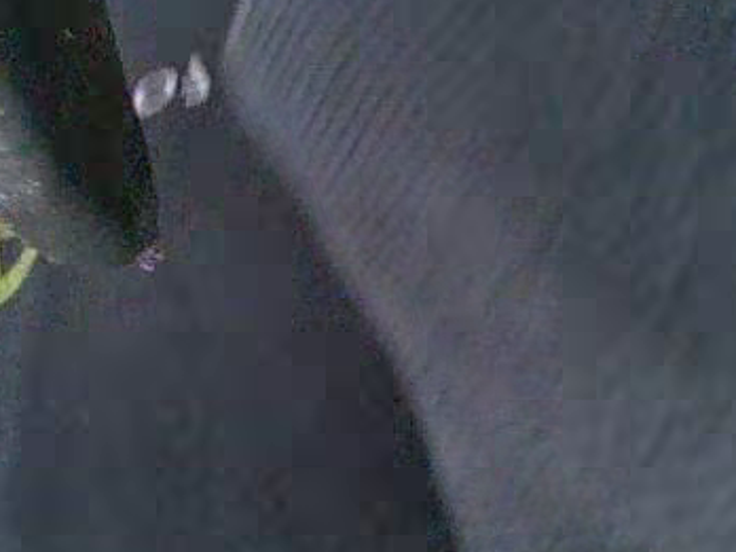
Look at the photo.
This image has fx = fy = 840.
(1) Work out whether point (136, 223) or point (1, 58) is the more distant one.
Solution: Point (136, 223)
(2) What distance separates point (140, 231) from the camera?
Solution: Approx. 92 mm
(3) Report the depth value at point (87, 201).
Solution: Approx. 83 mm
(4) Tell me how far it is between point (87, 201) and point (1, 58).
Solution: Approx. 21 mm
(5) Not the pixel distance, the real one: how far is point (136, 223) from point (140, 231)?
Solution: Approx. 2 mm
